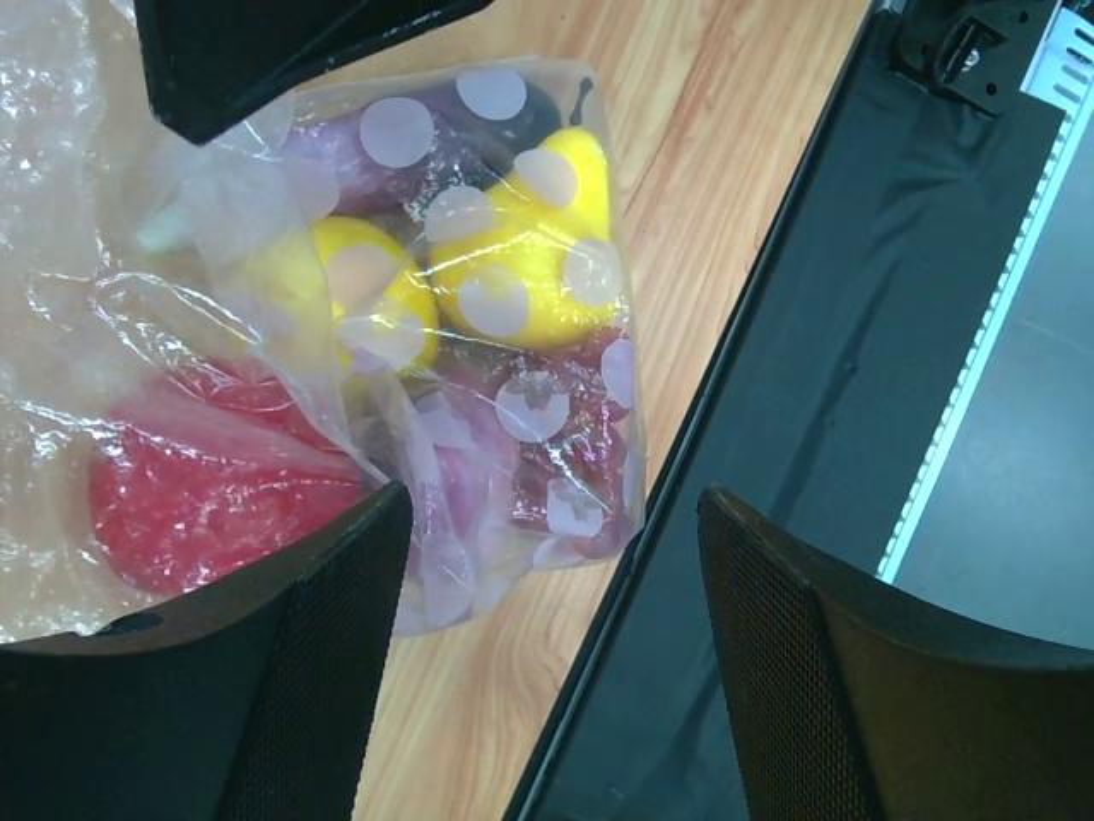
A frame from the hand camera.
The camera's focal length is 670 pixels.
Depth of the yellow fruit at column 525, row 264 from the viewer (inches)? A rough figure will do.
9 in

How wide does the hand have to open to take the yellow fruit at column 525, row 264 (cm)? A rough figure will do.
7 cm

